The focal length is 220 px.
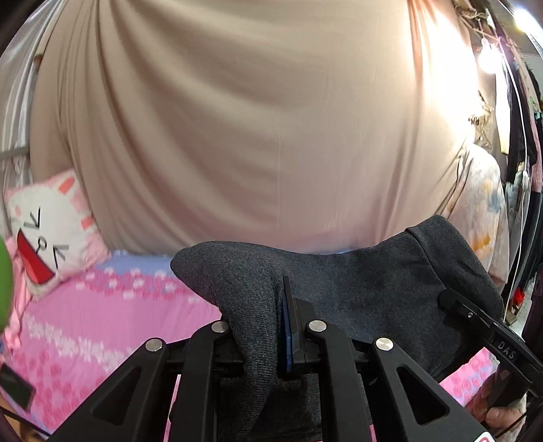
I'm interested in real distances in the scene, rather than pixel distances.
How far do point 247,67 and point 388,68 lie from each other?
1.290ft

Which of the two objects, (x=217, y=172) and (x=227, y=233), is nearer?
(x=217, y=172)

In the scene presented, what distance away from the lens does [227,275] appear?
10.5 centimetres

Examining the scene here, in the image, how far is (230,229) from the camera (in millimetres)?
594

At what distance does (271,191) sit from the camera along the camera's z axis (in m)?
0.544

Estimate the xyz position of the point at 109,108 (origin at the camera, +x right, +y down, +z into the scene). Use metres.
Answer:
(-0.418, -0.299, 0.386)

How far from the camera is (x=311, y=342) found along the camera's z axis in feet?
0.245

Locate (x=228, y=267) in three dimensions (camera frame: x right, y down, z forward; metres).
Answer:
(-0.022, 0.024, 0.109)

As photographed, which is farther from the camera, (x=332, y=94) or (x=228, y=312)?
(x=332, y=94)

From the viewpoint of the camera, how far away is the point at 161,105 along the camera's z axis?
0.407 m

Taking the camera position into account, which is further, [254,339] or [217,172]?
[217,172]

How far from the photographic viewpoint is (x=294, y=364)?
0.210 feet

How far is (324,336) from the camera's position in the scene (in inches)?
2.86

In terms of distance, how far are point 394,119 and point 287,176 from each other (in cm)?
37.1

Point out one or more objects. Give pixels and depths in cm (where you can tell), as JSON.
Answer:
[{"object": "beige sheet", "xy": [252, 118], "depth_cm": 45.1}, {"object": "dark grey pants", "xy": [357, 293]}, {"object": "white bunny cushion", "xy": [49, 227]}, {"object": "patterned cloth", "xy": [486, 213]}, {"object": "pink flowered bed", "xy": [105, 321], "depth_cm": 35.9}]

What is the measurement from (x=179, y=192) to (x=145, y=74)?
327 mm

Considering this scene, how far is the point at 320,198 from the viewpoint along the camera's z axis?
1.912ft

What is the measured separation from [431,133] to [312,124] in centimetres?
44.7
